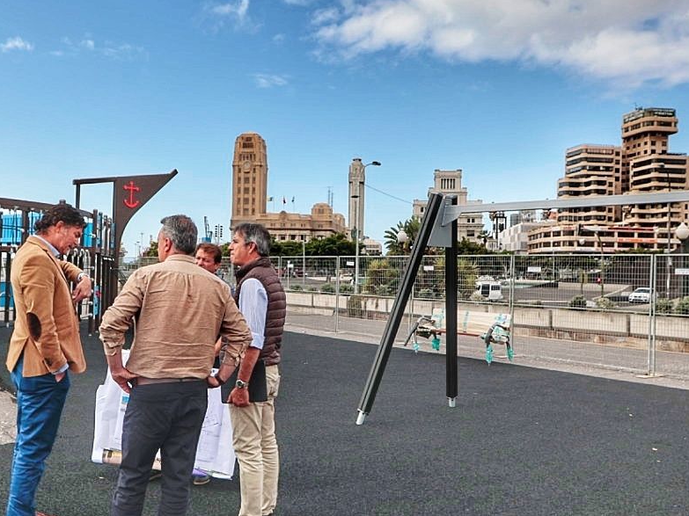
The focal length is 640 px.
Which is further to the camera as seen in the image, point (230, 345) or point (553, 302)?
point (553, 302)

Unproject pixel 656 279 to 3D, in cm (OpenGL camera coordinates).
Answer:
(581, -42, -1266)

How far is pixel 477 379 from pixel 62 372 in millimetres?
7443

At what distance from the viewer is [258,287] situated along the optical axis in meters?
3.94

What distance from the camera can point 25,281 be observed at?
3.22 m

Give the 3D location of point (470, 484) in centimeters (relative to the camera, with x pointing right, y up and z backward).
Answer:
(92, -171, -488)

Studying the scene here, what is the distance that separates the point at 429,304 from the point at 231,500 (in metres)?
13.4

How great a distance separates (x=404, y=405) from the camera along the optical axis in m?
7.62

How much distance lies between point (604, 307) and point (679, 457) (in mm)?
9271

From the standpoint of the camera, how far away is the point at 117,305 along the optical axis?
302 cm

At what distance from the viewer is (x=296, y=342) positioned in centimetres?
1390

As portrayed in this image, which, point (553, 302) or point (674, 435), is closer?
point (674, 435)

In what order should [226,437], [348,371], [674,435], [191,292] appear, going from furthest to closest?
[348,371], [674,435], [226,437], [191,292]

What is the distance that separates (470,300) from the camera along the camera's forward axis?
1540cm

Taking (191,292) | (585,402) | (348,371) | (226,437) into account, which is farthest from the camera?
(348,371)

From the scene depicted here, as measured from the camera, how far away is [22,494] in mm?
3256

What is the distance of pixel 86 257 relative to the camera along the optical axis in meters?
14.5

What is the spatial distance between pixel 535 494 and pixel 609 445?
186 centimetres

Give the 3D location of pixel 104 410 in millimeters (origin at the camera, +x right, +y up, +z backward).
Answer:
(-1841, -1163, -4684)

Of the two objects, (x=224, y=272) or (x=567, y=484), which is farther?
(x=224, y=272)

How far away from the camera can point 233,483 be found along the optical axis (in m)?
4.74

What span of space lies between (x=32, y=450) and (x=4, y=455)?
2.10m

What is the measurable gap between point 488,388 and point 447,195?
11.7 ft
